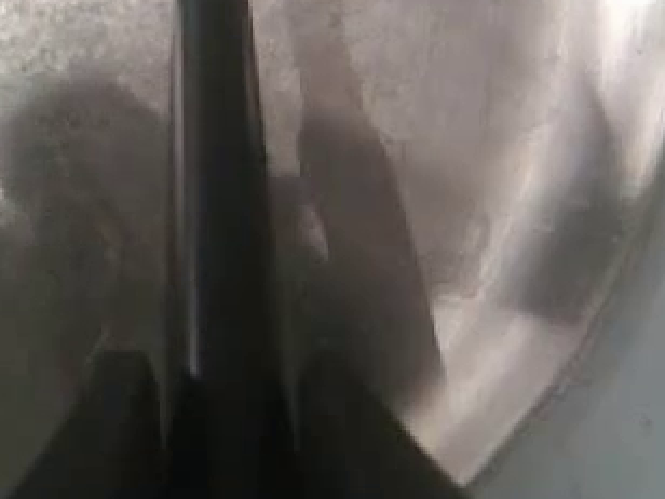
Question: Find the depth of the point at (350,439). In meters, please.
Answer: 0.100 m.

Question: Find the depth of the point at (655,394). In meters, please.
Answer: 0.202 m.

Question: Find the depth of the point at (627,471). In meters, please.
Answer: 0.201 m.

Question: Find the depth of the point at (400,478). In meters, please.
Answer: 0.092 m.

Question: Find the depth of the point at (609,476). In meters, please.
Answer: 0.201 m.

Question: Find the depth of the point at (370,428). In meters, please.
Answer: 0.100 m.

